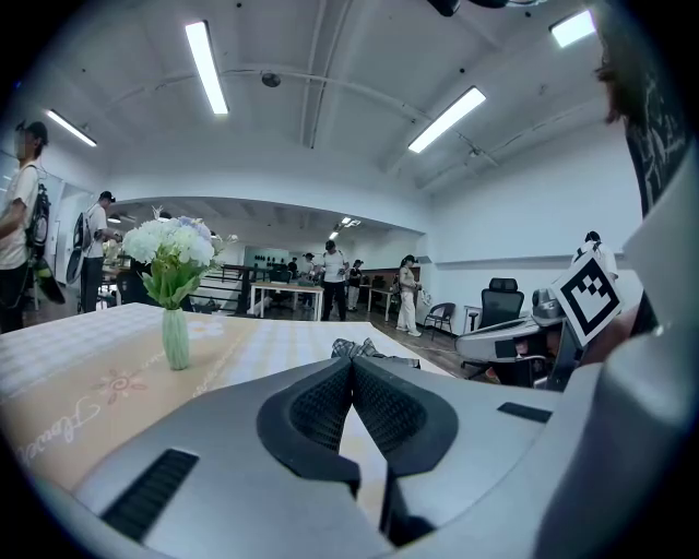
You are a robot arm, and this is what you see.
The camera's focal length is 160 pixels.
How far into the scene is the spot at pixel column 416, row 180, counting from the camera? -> I'd say 3.45 meters.
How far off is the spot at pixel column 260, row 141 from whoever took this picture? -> About 2.43 meters from the camera.
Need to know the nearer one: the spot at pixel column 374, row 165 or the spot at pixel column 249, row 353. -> Closer: the spot at pixel column 249, row 353
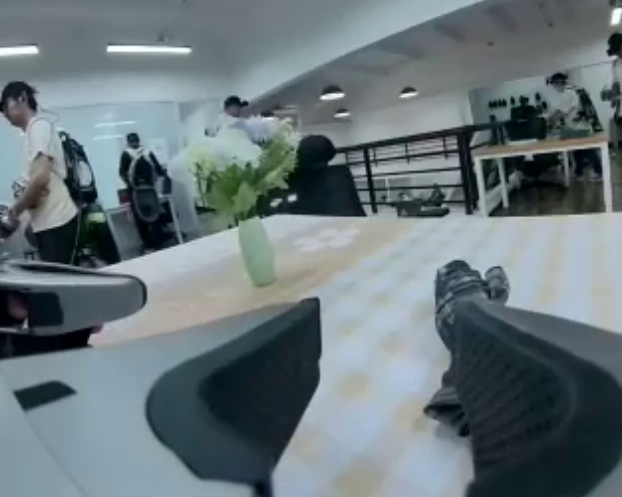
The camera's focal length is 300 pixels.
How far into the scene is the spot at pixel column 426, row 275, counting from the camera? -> I'd say 0.48 meters.
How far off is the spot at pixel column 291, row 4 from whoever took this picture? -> About 3.61 meters from the camera.
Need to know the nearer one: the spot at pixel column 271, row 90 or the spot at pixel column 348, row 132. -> Closer: the spot at pixel column 271, row 90
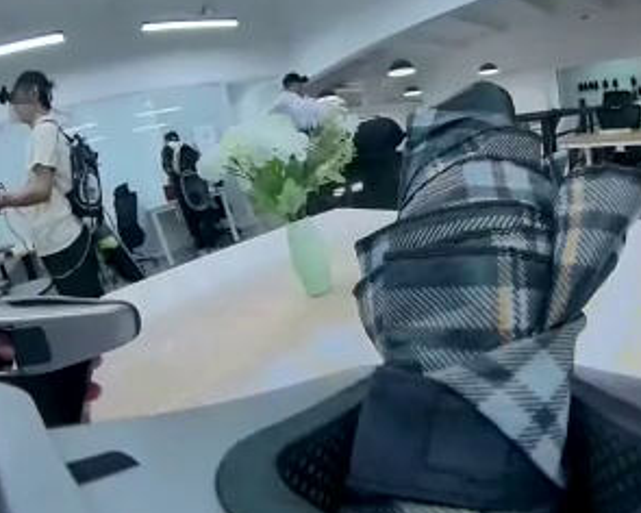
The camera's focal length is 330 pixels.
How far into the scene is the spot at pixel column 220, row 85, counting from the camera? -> I'd say 5.10 meters.
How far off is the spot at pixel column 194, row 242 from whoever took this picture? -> About 4.37 meters from the camera.
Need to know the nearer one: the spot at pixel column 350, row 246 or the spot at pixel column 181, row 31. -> Closer: the spot at pixel column 350, row 246
